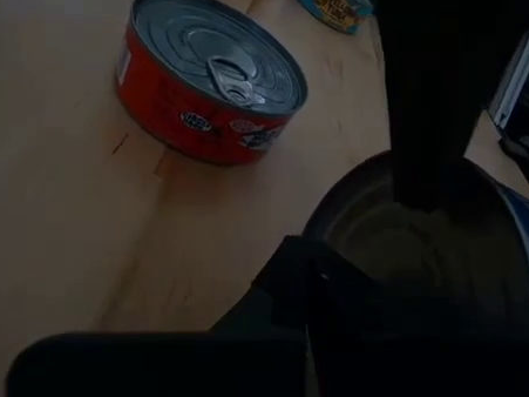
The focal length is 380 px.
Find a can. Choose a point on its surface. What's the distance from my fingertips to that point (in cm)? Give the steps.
Where the fingertips would meet: at (308, 257), depth ≈ 11.0 cm
Can: at (212, 86), depth ≈ 14.9 cm
Forward = object depth - fingertip depth = 14.9 - 11.0 = 3.9 cm
Right of the fingertips ≈ -3.4 cm
Down from the fingertips ≈ -6.0 cm
Straight-line distance = √(forward² + right² + down²) = √(3.9² + (-3.4)² + (-6.0)²) = 7.9 cm
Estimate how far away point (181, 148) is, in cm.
16.0
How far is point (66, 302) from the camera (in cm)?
10.4
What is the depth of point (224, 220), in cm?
15.1
